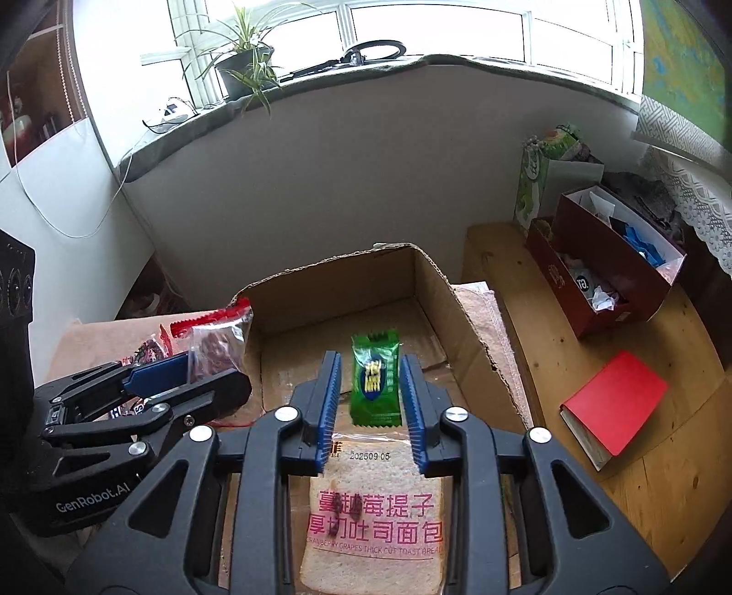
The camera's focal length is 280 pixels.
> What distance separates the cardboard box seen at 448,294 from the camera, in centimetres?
The depth is 19.0 cm.
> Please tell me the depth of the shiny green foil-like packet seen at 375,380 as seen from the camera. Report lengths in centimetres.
Estimated at 11.6 cm.
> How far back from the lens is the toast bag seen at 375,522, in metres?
The toast bag seen at 375,522 sits about 0.110 m away.
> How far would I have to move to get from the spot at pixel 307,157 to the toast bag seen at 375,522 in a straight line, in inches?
About 25.6 in.
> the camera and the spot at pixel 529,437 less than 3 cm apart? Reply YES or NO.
NO
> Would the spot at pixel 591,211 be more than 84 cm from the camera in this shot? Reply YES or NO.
NO
